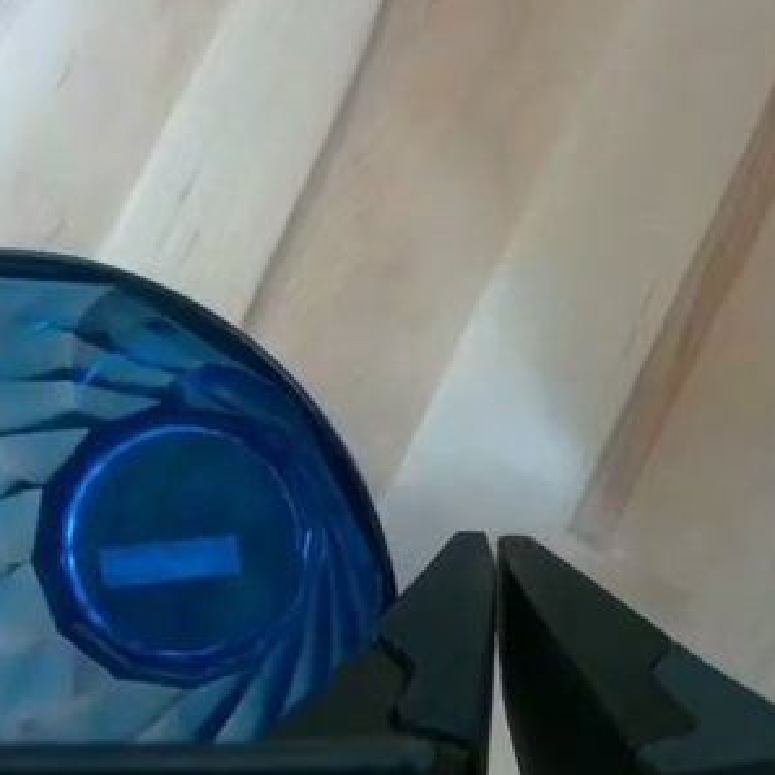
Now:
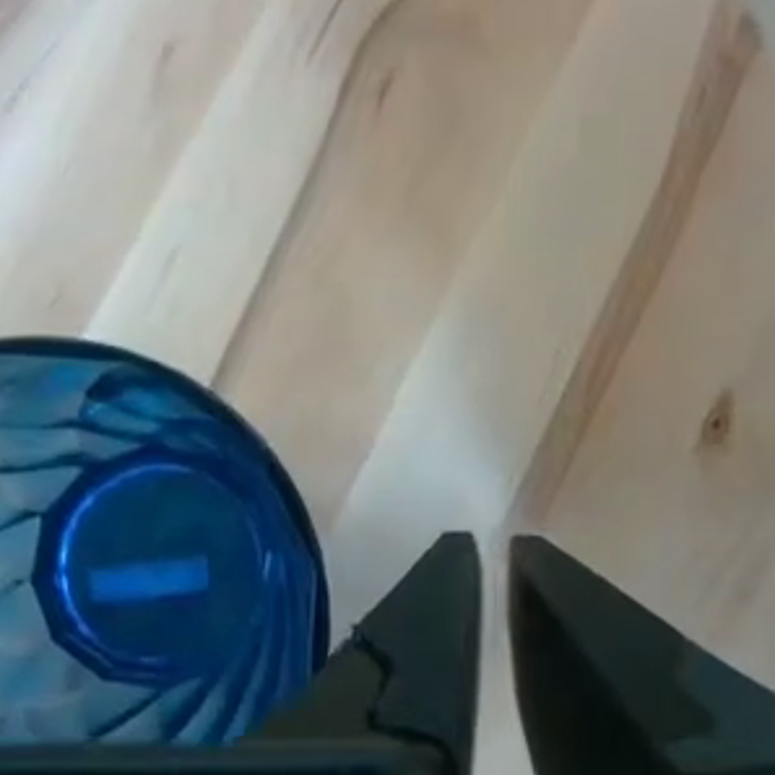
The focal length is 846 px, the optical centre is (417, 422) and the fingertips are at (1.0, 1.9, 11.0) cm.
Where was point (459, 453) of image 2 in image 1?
[529, 416]
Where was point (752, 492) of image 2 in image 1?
out of view
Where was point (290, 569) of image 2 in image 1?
[337, 548]
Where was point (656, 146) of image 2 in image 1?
[766, 49]
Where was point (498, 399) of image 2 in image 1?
[573, 353]
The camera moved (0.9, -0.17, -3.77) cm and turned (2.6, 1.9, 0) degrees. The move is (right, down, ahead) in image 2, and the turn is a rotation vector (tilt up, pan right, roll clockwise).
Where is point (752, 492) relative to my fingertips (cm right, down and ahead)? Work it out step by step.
Same point in image 1: out of view, so can't triangulate
Depth ≈ 25.4 cm
Right of the camera = (x − centre x) × depth / focal length = (752 − 417) × 25.4 / 846 = 10.1 cm
Down from the camera = (y − centre y) × depth / focal length = (492 − 422) × 25.4 / 846 = 2.1 cm
Offset = (right, down, depth) − fingertips = (10.1, 2.1, 25.4) − (1.0, 1.9, 11.0) = (9.1, 0.2, 14.4) cm
Between the fingers? no
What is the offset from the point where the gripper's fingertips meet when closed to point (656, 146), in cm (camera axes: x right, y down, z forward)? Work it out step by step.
Same point in image 1: (766, 49)
Lens distortion: small
Corrected for the turn = (766, 49) rotated by (-2.6, -1.9, 0) degrees = (728, 98)
Shift in x = 728 − 656 = 72 px
Pixels from centre = 728 − 417 = 311 px
Depth = (focal length × move right − pixels from centre × move ahead) / shift = (846 × 0.9 − 311 × (-3.77)) / 72 = (761.4 − (-1172.47)) / 72 = 1933.87 / 72 = 26.9 cm
Right of the camera = (x − centre x) × depth / focal length = (656 − 417) × 26.9 / 846 = 7.6 cm
Down from the camera = (y − centre y) × depth / focal length = (146 − 422) × 26.9 / 846 = -8.8 cm
Offset = (right, down, depth) − fingertips = (7.6, -8.8, 26.9) − (1.0, 1.9, 11.0) = (6.6, -10.7, 15.9) cm
Between the fingers? no
